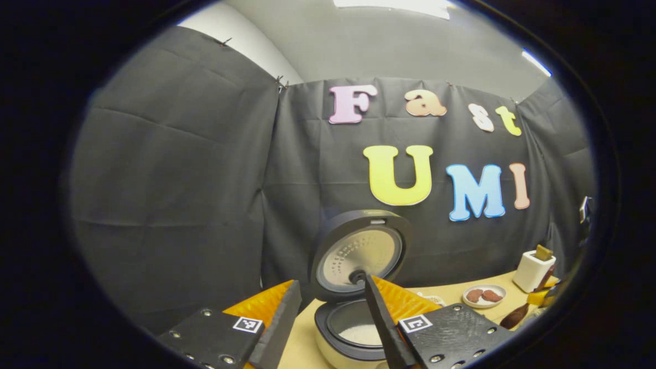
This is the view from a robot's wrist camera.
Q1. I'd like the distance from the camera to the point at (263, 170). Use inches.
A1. 35.9 inches

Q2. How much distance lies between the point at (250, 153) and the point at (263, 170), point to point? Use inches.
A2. 5.0 inches

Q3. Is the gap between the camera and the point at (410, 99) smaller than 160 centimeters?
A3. Yes

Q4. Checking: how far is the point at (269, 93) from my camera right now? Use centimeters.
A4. 99.3 centimeters

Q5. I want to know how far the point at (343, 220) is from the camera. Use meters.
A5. 0.304 meters

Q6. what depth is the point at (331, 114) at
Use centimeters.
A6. 94.2 centimeters

